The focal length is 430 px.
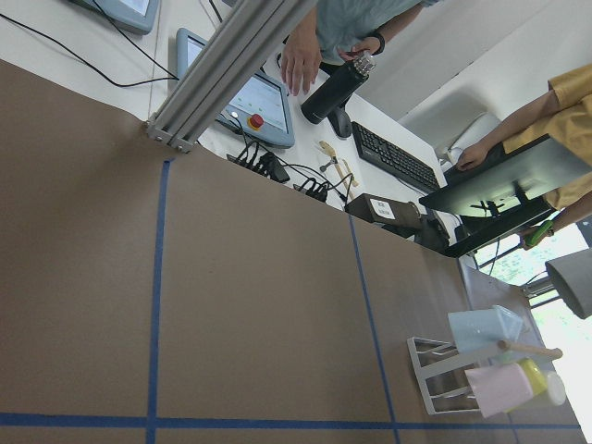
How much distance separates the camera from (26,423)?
364 millimetres

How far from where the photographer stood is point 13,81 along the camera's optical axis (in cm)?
51.2

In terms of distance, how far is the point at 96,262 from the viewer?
475 mm

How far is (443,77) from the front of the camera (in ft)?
7.390

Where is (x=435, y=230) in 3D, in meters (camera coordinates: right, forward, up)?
(0.411, 1.275, -0.019)

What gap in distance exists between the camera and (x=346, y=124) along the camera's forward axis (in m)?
1.264

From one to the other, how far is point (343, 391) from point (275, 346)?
13.2 cm

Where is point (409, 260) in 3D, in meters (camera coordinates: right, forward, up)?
(0.251, 0.956, -0.080)

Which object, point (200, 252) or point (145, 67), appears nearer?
point (200, 252)

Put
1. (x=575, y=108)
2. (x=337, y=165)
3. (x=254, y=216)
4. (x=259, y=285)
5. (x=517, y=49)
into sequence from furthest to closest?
(x=517, y=49) > (x=575, y=108) > (x=337, y=165) > (x=254, y=216) > (x=259, y=285)

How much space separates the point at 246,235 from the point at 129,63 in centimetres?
43.6

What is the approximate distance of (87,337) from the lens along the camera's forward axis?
43.0 cm

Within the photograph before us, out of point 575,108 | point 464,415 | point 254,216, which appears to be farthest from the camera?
point 575,108

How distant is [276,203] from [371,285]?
0.794 ft

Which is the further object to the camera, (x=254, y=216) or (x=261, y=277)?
(x=254, y=216)

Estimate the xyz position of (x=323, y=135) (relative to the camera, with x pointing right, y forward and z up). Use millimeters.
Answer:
(75, 1193, 247)

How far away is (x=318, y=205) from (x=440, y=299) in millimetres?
376

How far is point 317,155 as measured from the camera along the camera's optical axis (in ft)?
3.674

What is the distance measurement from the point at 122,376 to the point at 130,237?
0.163 metres

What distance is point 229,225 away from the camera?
63.9cm

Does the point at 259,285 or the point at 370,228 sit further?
the point at 370,228

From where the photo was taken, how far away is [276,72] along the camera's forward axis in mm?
1186

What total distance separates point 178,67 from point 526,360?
842mm
